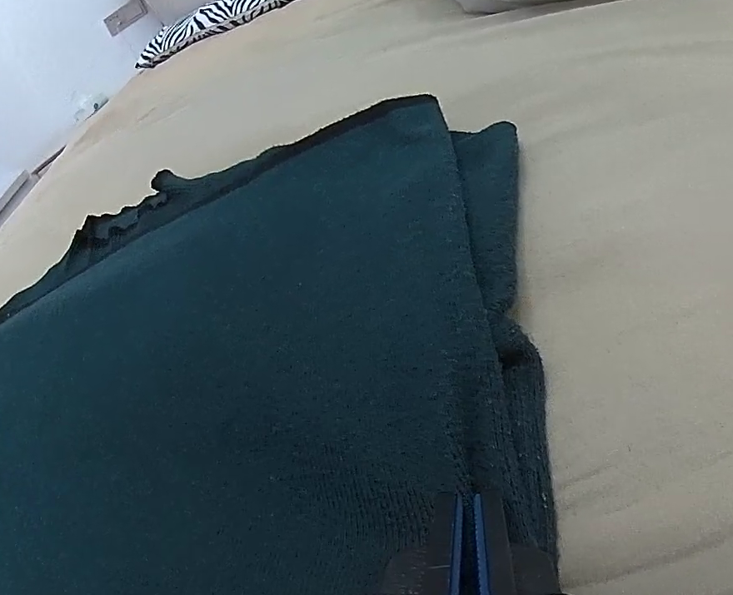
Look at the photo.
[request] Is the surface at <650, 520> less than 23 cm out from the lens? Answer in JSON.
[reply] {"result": true}
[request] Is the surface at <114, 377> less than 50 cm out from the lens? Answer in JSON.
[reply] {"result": true}
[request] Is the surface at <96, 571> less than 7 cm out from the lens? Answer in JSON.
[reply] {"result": false}
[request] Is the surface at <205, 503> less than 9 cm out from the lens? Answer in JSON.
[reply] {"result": false}
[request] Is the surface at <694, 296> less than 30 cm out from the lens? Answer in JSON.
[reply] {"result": true}
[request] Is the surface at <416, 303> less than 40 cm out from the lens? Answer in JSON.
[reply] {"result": true}
